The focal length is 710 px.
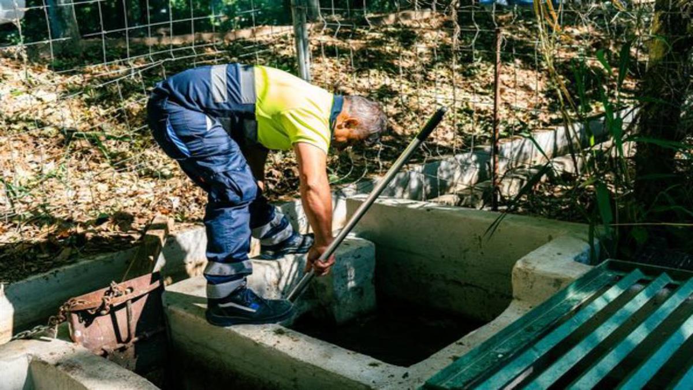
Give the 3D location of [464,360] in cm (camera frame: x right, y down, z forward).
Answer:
(40, 56, 242)

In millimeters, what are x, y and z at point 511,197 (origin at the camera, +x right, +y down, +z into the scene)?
(1170, 20, 5023)

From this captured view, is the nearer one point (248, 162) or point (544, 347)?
point (544, 347)

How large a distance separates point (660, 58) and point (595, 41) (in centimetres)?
494

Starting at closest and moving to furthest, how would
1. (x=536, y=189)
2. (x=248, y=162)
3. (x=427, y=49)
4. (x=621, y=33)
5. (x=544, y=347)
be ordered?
1. (x=544, y=347)
2. (x=248, y=162)
3. (x=536, y=189)
4. (x=621, y=33)
5. (x=427, y=49)

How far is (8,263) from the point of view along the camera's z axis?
12.8 ft

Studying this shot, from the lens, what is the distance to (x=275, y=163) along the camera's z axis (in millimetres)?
5266

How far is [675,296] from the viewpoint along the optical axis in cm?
287

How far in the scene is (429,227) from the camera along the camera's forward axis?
4316 mm

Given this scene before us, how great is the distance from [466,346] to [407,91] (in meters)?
4.31

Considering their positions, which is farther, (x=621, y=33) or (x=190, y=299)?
(x=621, y=33)

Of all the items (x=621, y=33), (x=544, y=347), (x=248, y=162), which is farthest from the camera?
(x=621, y=33)

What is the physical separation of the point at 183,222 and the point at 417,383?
2.29m

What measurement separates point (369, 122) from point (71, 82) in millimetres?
3807

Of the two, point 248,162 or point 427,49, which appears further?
point 427,49

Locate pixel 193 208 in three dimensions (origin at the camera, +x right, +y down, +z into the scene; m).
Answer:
(-1.00, 0.09, 4.61)

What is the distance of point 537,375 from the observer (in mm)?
2738

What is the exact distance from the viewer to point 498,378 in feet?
7.51

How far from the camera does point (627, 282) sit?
3.03 meters

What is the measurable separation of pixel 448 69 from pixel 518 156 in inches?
76.2

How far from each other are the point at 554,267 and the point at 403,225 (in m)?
1.35

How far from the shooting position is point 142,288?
3.43 meters

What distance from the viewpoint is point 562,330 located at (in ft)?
8.59
